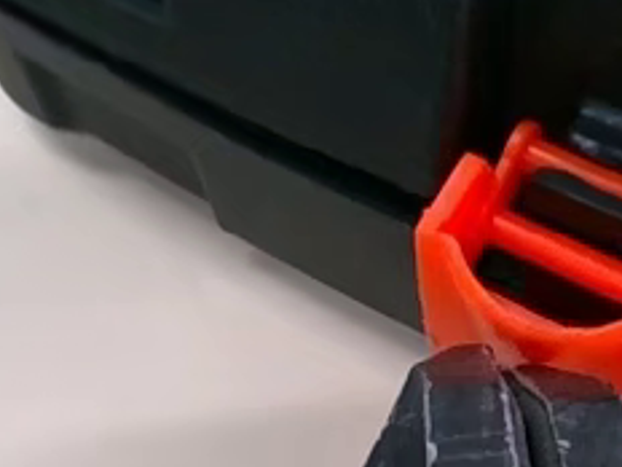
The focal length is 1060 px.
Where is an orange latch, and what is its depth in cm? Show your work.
Location: (572, 258)
Edge pixels: (527, 366), (600, 164)
Apparent size = √((600 - 527)² + (366 - 164)²) = 215 px
Physical size ≈ 2.2 cm
Distance = focal length × physical size / apparent size = 1060 × 2.2 / 215 = 10.8 cm
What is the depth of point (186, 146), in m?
0.137
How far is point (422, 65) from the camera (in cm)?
10.5
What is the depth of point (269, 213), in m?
0.139
